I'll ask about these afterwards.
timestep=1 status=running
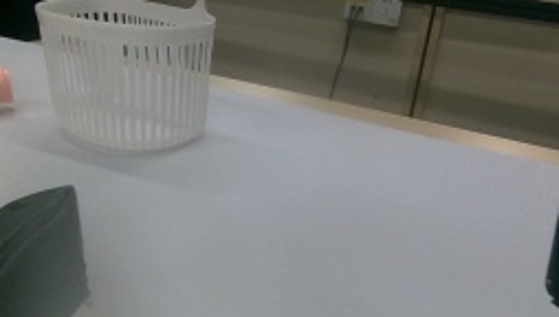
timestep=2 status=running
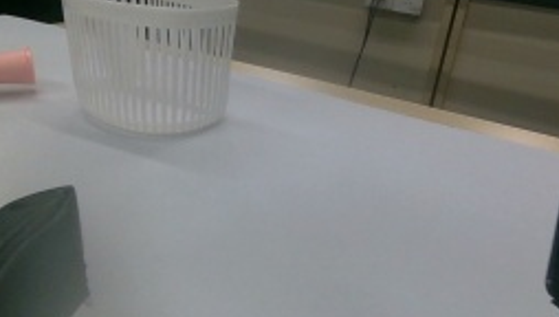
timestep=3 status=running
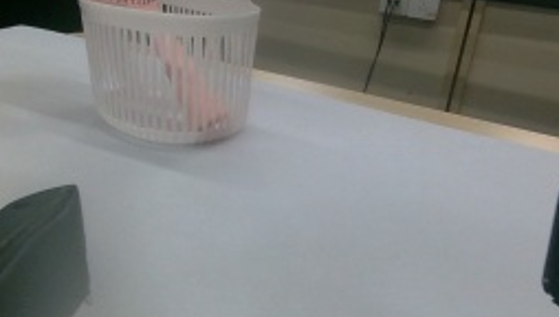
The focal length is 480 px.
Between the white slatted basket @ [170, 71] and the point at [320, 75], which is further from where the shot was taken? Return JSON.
{"estimate": "point at [320, 75]"}
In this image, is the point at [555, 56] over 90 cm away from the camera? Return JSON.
{"estimate": true}
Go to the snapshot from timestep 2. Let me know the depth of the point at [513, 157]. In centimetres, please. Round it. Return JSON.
{"estimate_cm": 37}
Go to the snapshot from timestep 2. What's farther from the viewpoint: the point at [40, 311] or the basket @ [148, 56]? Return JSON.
{"estimate": "basket @ [148, 56]"}
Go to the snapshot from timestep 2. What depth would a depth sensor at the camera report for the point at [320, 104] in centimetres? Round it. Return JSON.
{"estimate_cm": 44}
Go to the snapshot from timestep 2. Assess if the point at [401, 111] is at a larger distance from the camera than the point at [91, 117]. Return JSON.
{"estimate": true}
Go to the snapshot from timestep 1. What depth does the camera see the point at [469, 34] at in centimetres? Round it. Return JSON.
{"estimate_cm": 142}
